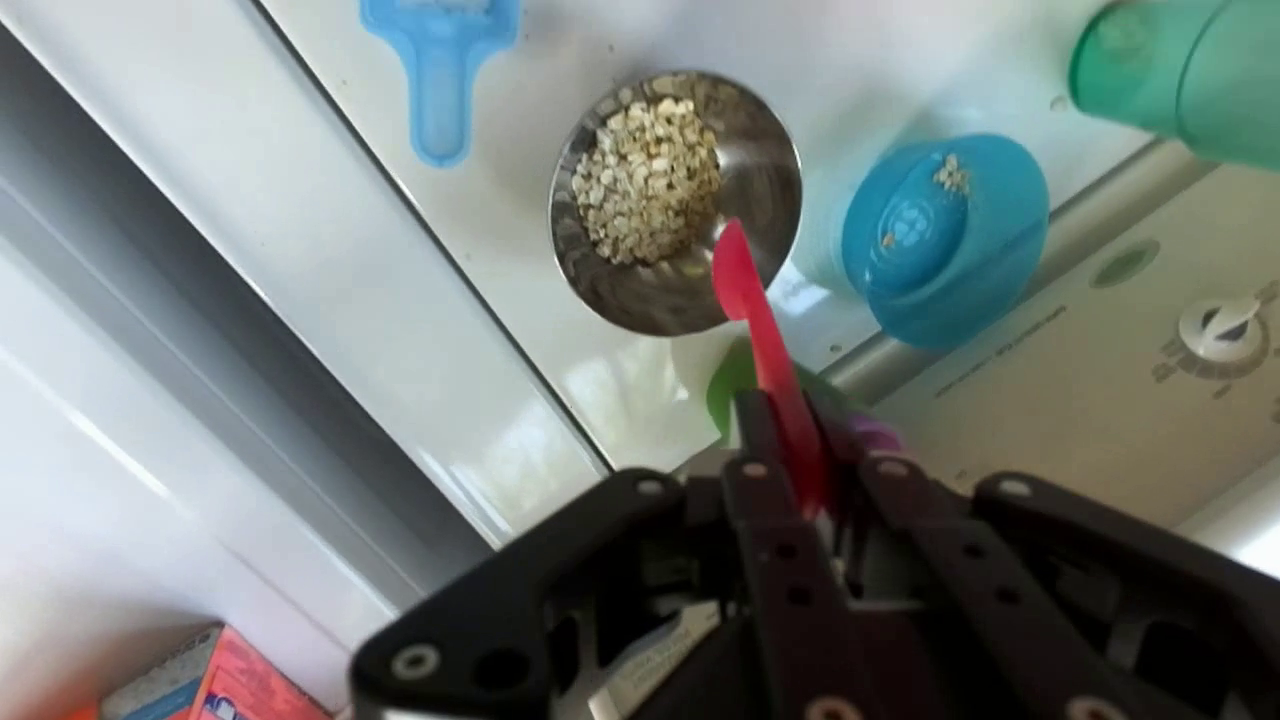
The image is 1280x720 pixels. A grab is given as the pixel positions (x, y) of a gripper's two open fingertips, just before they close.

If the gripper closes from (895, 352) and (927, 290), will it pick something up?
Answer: Yes

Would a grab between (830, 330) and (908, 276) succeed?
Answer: Yes

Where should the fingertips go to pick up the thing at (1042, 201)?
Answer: [[962, 185], [993, 119]]

